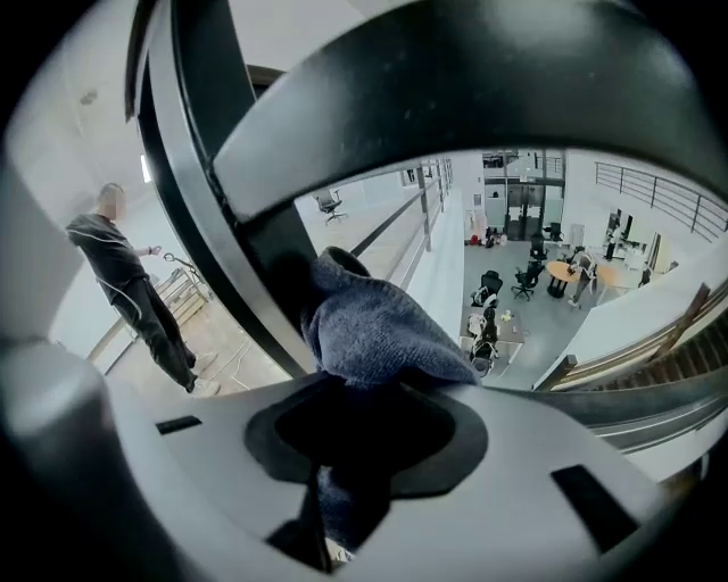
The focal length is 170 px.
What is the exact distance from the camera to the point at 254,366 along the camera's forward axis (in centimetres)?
104.1

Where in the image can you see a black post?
(215, 205)

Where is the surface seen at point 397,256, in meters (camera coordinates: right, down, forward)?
(0.152, -0.145, 0.787)

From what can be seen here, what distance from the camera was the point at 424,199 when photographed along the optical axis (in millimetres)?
1179

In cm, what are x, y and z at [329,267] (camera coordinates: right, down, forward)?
(-2.4, -1.3, 11.2)

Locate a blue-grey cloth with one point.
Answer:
[375,330]

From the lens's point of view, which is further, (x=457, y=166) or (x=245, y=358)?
(x=457, y=166)

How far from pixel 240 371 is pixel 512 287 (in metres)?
6.267

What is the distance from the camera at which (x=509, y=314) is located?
116.34 inches

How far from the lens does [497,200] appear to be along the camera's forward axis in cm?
565.5

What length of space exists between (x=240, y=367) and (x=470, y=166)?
849.3 cm

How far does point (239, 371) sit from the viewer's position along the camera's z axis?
102.0 cm

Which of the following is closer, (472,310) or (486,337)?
(486,337)

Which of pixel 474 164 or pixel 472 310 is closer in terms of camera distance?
pixel 472 310

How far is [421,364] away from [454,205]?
3342mm

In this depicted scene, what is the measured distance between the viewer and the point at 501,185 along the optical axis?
528.4cm

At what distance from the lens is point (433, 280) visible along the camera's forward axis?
111.1cm

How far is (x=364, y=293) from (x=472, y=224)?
27.258ft

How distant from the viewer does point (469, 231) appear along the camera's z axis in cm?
667.5
